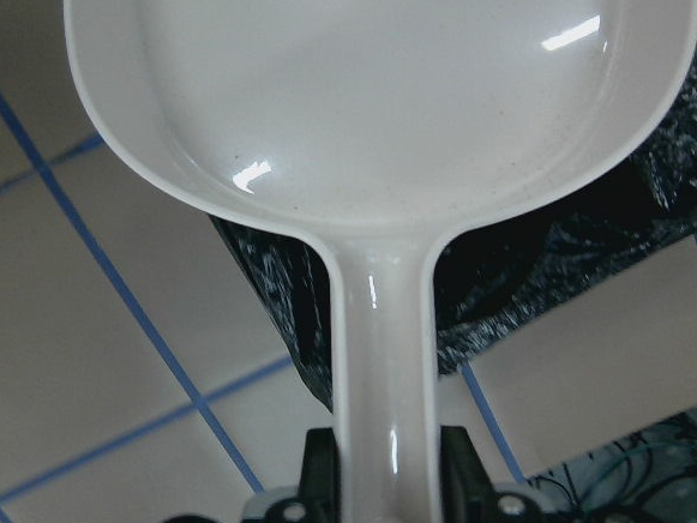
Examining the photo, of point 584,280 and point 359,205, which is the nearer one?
point 359,205

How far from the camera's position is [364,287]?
0.167 metres

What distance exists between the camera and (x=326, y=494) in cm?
12.3

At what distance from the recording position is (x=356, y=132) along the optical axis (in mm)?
228

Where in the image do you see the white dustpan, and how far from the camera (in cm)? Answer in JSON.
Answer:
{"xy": [378, 92], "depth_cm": 22.9}

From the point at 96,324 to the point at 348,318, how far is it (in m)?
0.374

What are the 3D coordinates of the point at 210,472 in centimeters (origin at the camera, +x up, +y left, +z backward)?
(-19.3, 12.7, -51.1)

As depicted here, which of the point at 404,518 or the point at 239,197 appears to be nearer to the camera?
the point at 404,518

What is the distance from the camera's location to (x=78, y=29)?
0.625ft

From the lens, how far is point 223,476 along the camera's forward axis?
51.3 centimetres

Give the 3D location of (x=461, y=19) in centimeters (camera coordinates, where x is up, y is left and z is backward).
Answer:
(9.7, -4.5, -22.5)

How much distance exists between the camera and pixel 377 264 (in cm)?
17.1

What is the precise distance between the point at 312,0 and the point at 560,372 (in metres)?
0.407

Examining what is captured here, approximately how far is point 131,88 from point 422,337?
0.144m

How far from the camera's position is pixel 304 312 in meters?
0.359

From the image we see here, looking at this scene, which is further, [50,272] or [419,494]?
[50,272]

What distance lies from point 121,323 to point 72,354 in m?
0.052

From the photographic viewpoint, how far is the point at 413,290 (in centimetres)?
16.3
